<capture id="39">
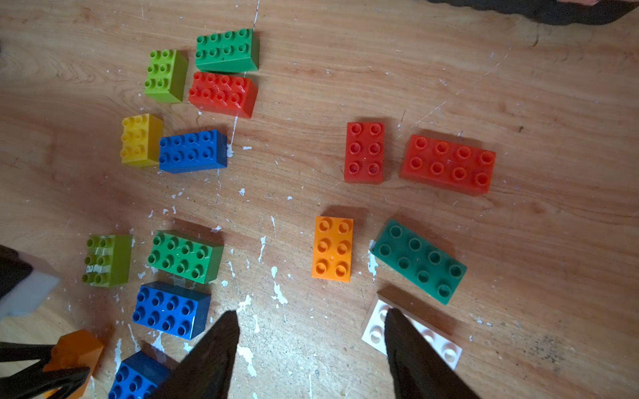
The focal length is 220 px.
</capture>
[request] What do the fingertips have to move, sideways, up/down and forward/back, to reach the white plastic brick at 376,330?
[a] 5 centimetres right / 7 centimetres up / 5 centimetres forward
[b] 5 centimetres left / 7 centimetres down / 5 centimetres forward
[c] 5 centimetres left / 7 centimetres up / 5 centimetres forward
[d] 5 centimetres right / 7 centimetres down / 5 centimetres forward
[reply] d
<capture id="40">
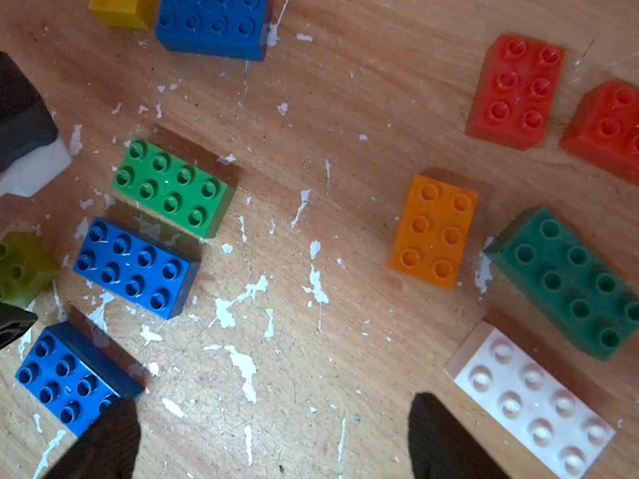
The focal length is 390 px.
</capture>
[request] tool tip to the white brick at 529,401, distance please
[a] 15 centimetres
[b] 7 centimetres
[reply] a
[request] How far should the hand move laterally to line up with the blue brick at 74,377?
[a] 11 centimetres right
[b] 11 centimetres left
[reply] b
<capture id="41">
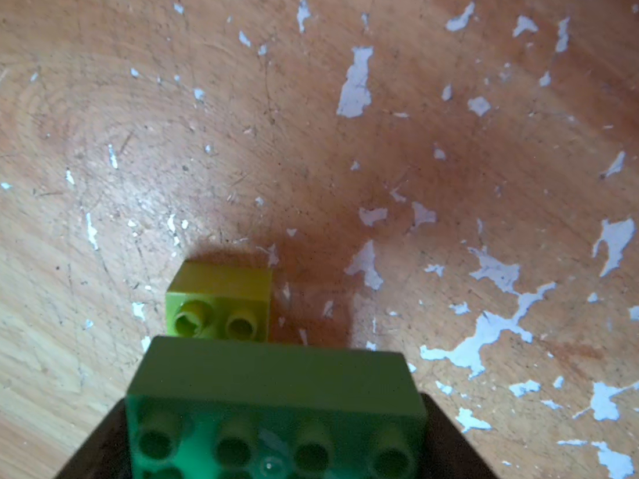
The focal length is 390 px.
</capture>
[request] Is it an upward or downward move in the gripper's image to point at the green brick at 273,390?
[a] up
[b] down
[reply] a
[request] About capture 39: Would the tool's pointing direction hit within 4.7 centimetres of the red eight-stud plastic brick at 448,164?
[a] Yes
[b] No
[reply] b
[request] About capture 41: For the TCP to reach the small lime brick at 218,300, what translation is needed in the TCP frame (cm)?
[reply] 2 centimetres left / 1 centimetre up / 3 centimetres forward
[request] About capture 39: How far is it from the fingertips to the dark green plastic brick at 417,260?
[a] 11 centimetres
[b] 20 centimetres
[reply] a
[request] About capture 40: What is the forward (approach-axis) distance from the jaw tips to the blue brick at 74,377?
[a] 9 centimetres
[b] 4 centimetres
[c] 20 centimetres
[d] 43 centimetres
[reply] a
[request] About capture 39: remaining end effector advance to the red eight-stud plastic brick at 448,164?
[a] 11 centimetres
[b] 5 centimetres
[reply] a
